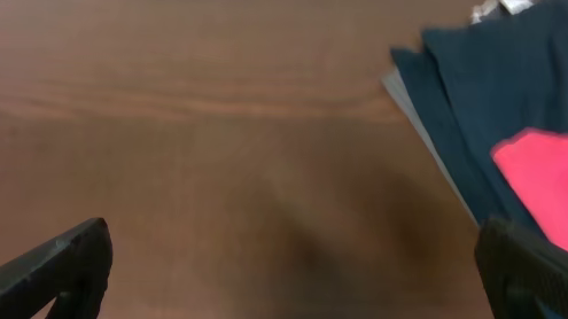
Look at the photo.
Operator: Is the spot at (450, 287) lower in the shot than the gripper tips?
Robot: Yes.
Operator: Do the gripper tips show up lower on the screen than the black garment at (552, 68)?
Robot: Yes.
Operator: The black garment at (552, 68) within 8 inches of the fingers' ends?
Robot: No.
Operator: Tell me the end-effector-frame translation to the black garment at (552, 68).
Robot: 8.6 inches right, 1.0 inches down, 8.9 inches forward.
